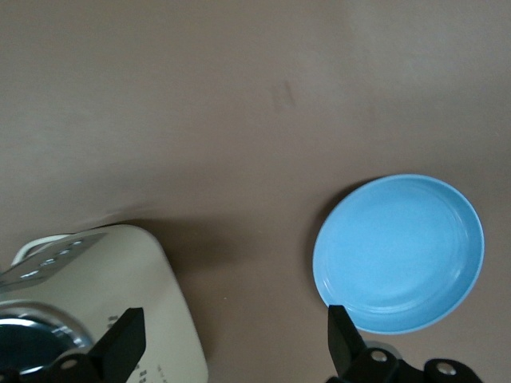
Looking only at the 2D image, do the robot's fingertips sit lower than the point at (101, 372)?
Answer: no
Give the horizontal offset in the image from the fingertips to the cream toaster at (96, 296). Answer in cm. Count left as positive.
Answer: 10.9
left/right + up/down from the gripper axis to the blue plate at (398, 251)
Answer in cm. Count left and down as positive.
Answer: -18.0, 2.5
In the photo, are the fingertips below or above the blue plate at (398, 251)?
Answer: below
